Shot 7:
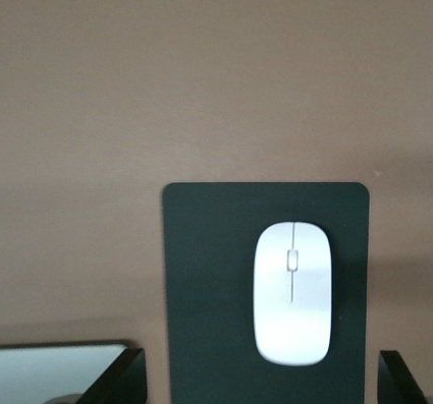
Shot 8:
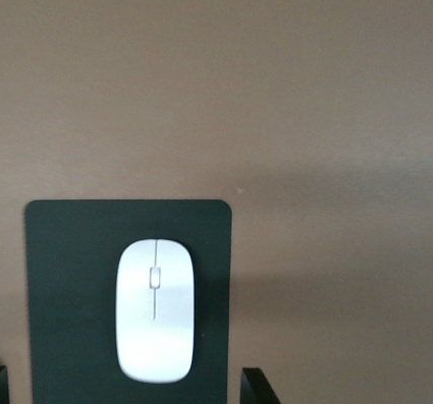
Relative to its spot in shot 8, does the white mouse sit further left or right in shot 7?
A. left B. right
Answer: B
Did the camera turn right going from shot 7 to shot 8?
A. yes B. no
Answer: A
